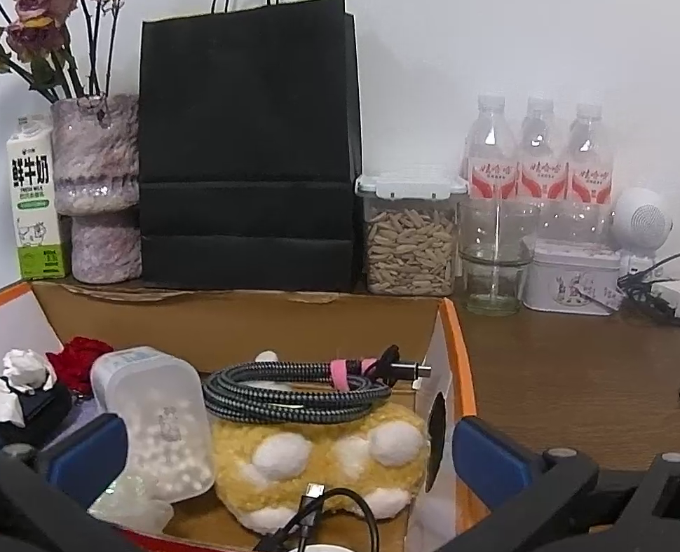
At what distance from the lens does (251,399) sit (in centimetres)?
21.3

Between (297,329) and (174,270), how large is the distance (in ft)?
0.99

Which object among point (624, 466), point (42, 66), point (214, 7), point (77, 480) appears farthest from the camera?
point (214, 7)

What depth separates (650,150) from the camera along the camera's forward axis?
1.940 feet

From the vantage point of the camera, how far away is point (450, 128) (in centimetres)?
63.1

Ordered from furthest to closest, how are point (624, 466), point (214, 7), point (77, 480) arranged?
1. point (214, 7)
2. point (624, 466)
3. point (77, 480)

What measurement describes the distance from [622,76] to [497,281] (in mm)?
339

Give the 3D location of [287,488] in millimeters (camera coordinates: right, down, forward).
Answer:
(-21, 89, 205)

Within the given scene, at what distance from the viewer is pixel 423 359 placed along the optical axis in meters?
0.35

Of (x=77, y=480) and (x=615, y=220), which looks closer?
(x=77, y=480)

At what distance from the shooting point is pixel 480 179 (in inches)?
22.83

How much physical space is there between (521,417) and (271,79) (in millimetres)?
422

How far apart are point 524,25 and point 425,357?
0.47 metres

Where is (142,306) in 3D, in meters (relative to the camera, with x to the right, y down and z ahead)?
(-0.148, 0.022, 0.372)

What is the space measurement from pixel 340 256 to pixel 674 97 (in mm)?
504

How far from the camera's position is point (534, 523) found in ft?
0.22

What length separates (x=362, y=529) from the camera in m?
0.22

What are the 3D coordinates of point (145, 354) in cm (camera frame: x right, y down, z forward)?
(-9.2, 3.7, 23.4)

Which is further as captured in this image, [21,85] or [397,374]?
[21,85]

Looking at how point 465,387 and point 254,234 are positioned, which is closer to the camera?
point 465,387

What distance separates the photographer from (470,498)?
14.5 centimetres

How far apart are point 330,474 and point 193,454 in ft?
0.20

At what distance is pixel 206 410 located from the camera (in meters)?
0.22
